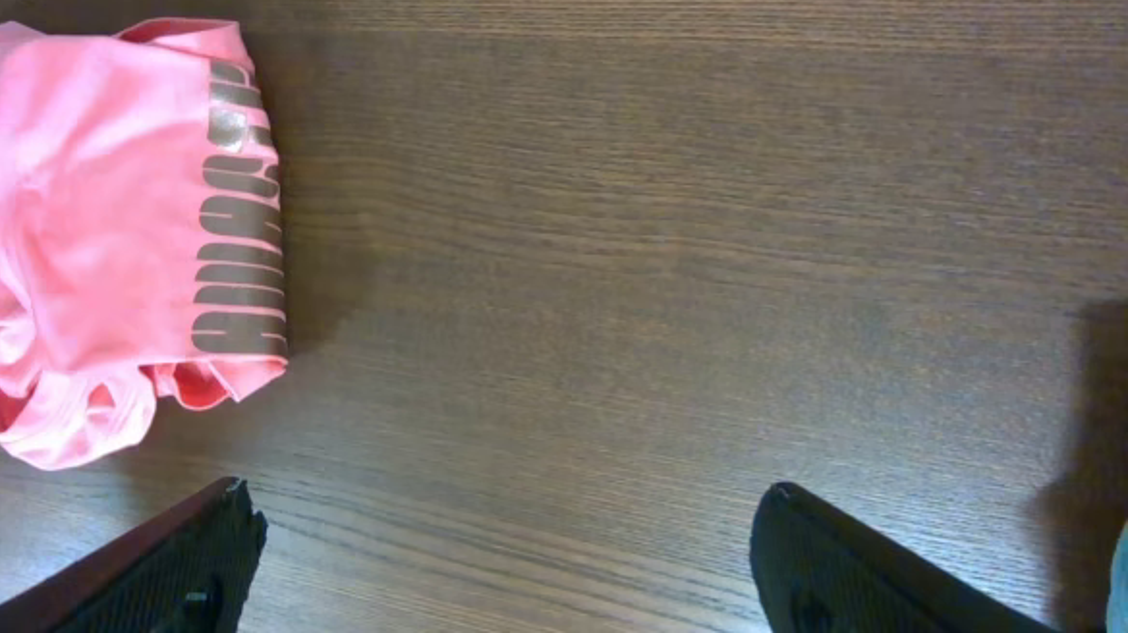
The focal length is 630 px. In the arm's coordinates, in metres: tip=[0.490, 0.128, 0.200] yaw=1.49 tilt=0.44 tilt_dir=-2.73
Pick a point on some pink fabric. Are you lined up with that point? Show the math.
Pink fabric: at (87, 159)
Where the gripper would land: (600, 338)
Gap right in the picture ≈ -0.235 m
Gap up in the picture ≈ 0.082 m
Picture right, in the arm's axes = (cos(yaw), sin(yaw)) = (cos(1.49), sin(1.49)) = (0.081, 0.997)
Picture up, in the arm's axes = (-sin(yaw), cos(yaw)) = (-0.997, 0.081)
Move = gap right * picture right + gap up * picture up = -0.235 * (0.081, 0.997) + 0.082 * (-0.997, 0.081) = (-0.101, -0.228) m
Goal = tip + move = (0.490, 0.128) + (-0.101, -0.228) = (0.389, -0.100) m
Distance to move = sqrt((-0.101)^2 + (-0.228)^2) = 0.249 m
Lined up (within 0.02 m)? 0.249 >= 0.02, so no
